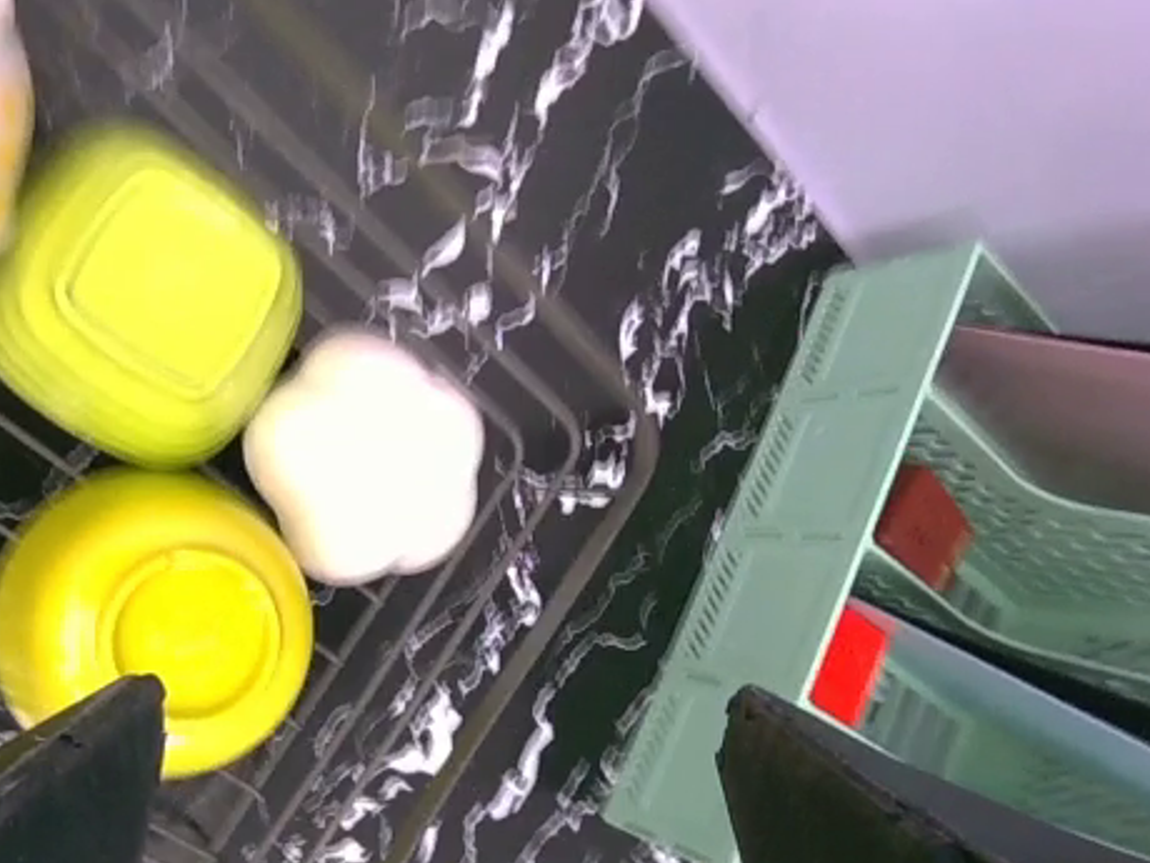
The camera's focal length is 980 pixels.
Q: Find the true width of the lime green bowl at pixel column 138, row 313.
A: 9.3 cm
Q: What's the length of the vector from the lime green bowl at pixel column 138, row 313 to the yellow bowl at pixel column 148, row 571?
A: 8.1 cm
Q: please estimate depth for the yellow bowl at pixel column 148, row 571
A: 31.1 cm
